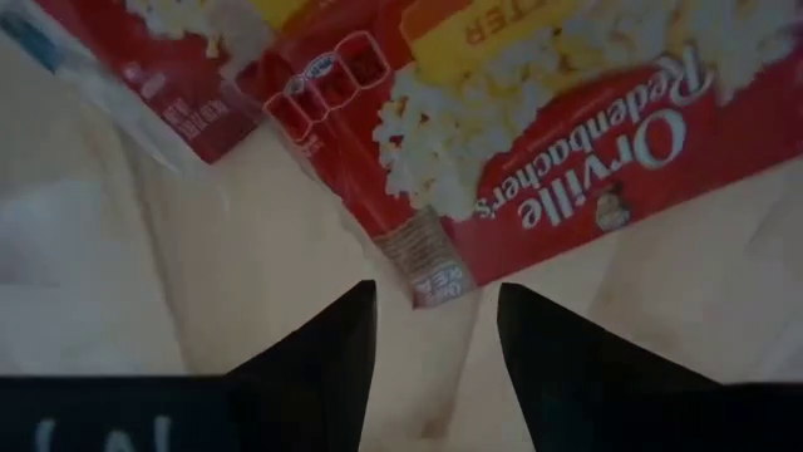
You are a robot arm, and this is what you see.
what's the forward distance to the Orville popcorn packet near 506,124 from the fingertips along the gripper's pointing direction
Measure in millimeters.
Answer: Approximately 18 mm.
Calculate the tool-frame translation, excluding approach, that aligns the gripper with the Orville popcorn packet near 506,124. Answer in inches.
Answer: 0.7 in to the right, 1.7 in up.
